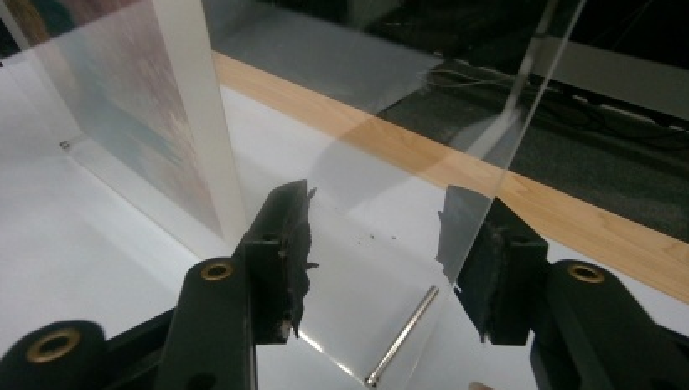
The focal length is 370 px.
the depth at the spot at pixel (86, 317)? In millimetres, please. About 209 mm.
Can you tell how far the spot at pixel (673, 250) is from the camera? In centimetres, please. About 30.7 cm.
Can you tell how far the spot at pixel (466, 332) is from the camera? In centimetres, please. About 21.9 cm.
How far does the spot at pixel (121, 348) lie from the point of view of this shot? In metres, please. About 0.061 m.
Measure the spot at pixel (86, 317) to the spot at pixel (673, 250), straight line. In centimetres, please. About 43.8 cm.
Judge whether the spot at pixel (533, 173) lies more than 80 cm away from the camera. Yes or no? Yes.
